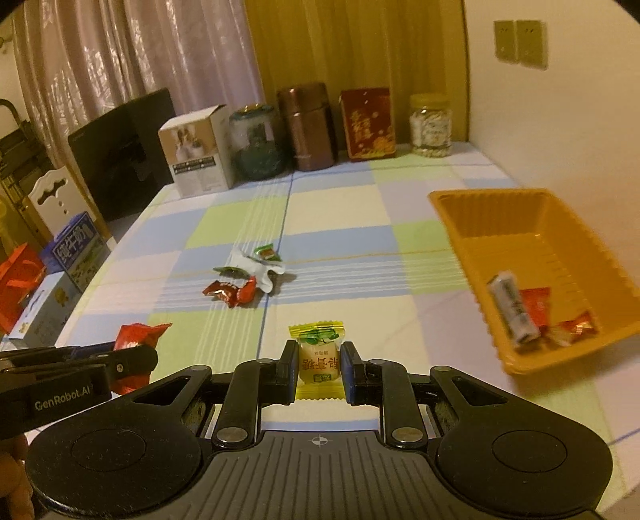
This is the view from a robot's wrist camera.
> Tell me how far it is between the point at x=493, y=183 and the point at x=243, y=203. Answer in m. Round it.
0.51
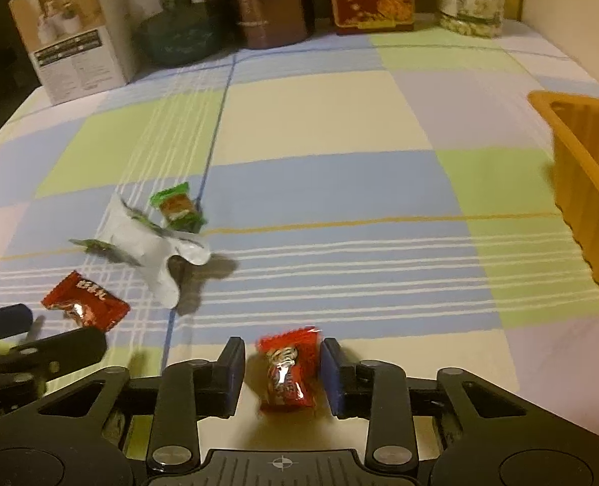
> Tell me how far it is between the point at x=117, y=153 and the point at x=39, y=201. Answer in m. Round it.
0.09
